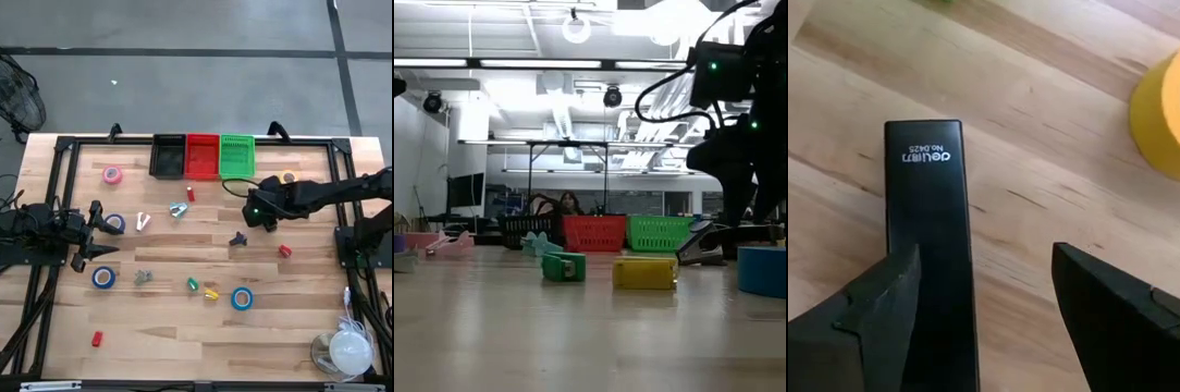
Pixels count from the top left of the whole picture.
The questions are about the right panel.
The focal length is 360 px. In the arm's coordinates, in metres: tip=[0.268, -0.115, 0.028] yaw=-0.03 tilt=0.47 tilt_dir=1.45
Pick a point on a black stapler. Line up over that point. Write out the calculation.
Black stapler: at (927, 218)
Going straight down, the gripper lands at: (975, 250)
Gap right in the image ≈ -0.019 m
Gap up in the image ≈ 0.011 m
Image right, in the arm's axes = (cos(yaw), sin(yaw)) = (cos(-0.03), sin(-0.03)) = (1.000, -0.030)
Image up, in the arm's axes = (-sin(yaw), cos(yaw)) = (0.030, 1.000)
Move = gap right · image right + gap up · image up = -0.019 · (1.000, -0.030) + 0.011 · (0.030, 1.000) = (-0.019, 0.012) m
New position = tip + move = (0.268, -0.115) + (-0.019, 0.012) = (0.249, -0.103) m
Length of the move = √((-0.019)² + 0.012²) = 0.022 m
Lined up before the move (within 0.02 m)? 0.022 ≥ 0.02, so no
